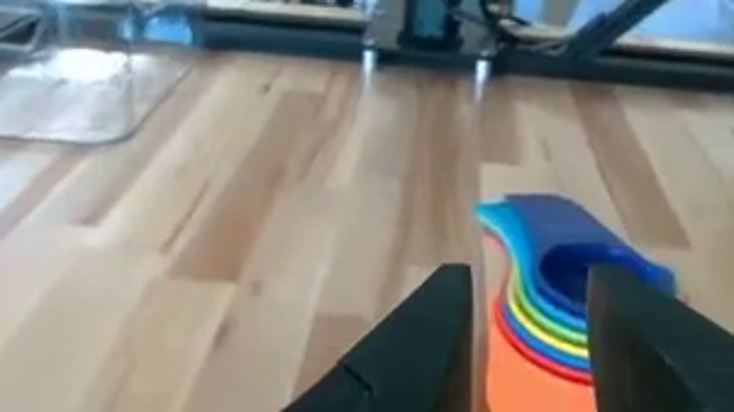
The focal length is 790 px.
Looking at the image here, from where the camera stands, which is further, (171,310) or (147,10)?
(147,10)

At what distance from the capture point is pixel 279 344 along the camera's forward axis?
0.388 m

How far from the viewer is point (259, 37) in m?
0.769

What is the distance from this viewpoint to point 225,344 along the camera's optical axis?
38.8 centimetres

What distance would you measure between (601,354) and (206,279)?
35.8cm

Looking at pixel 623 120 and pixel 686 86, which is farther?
pixel 686 86

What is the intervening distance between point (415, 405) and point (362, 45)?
28.06 inches

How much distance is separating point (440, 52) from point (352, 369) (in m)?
0.688

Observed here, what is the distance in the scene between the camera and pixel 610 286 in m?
0.095

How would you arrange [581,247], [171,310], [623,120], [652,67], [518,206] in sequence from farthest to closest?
[652,67] → [623,120] → [171,310] → [518,206] → [581,247]

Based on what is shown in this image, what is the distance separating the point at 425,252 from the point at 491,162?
0.141 meters

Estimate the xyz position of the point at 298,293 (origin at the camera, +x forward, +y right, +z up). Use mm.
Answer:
(425, -34, -46)

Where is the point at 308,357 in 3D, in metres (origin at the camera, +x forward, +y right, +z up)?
(0.381, -0.026, -0.071)

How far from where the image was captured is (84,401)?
35.4cm

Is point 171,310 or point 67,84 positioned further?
point 67,84

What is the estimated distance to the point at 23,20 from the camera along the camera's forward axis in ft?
1.755

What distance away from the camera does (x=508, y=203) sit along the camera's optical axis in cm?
38.3

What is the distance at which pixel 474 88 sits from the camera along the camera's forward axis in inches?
27.99

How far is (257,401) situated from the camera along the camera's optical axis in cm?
35.5

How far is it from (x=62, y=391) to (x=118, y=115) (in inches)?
10.98

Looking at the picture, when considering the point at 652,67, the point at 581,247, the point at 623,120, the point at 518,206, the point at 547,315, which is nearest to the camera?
the point at 547,315

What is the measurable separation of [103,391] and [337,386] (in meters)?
0.313

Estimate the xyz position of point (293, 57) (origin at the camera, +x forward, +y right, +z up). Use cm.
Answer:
(76.6, -6.8, 14.3)
